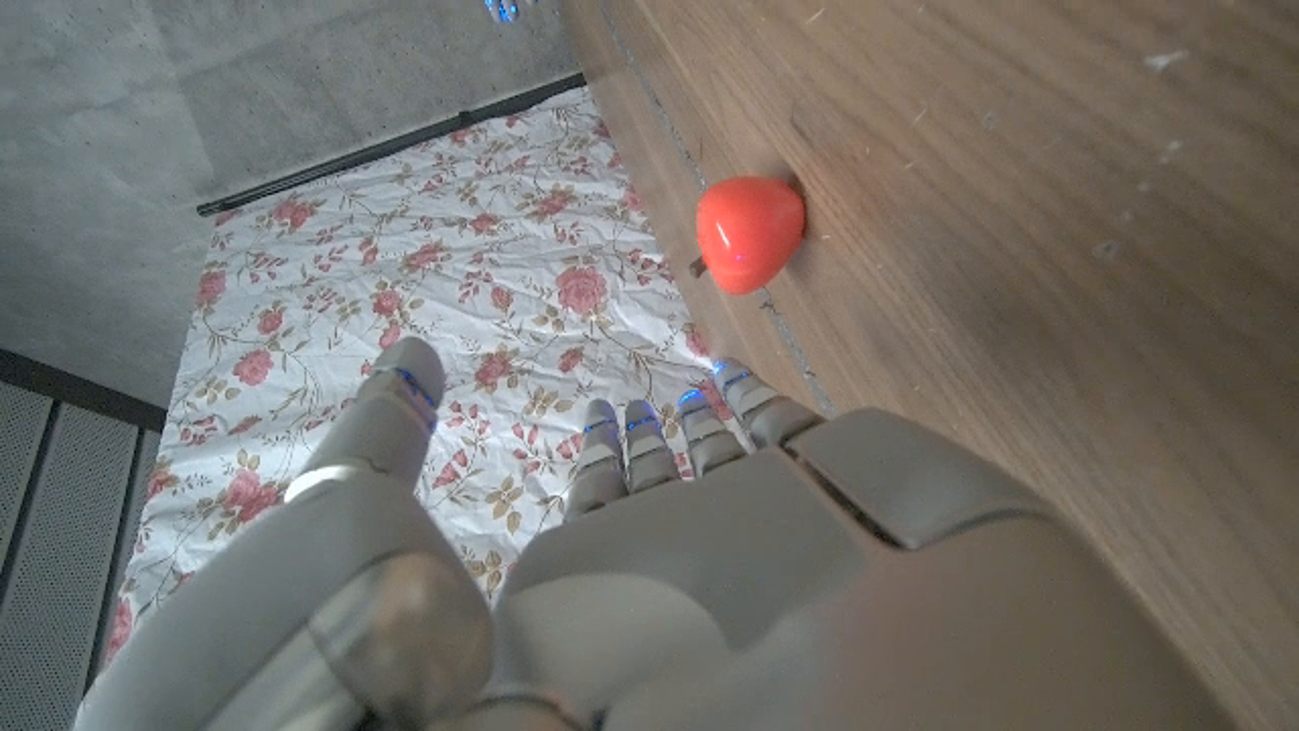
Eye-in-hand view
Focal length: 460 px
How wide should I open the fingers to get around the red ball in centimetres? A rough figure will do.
6
